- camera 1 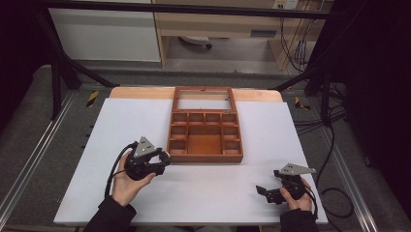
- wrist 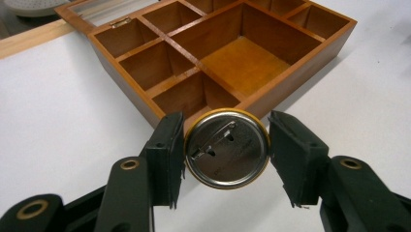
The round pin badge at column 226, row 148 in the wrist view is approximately 1.5 inches in width.
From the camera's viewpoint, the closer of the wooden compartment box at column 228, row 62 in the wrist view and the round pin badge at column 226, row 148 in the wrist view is the round pin badge.
